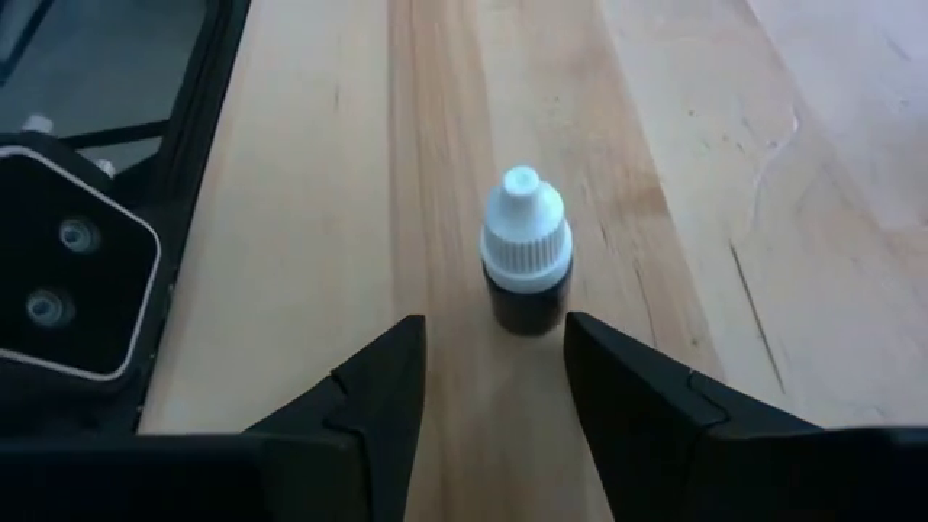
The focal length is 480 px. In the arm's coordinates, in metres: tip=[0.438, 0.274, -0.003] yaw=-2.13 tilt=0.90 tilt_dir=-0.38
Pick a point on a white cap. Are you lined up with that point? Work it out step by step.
White cap: pixel (525, 260)
Going straight down, the gripper lands at: (506, 339)
Offset right in the image ≈ 0.007 m
Offset up in the image ≈ 0.003 m
Image right, in the arm's axes = (cos(yaw), sin(yaw)) = (cos(-2.13), sin(-2.13)) = (-0.531, -0.848)
Image up, in the arm's axes = (-sin(yaw), cos(yaw)) = (0.848, -0.531)
Move = offset right * image right + offset up * image up = 0.007 * (-0.531, -0.848) + 0.003 * (0.848, -0.531) = (-0.001, -0.008) m
Goal = tip + move = (0.438, 0.274) + (-0.001, -0.008) = (0.437, 0.266) m
Length of the move = sqrt((-0.001)^2 + (-0.008)^2) = 0.008 m
Lined up (within 0.02 m)? 0.008 < 0.02, so yes
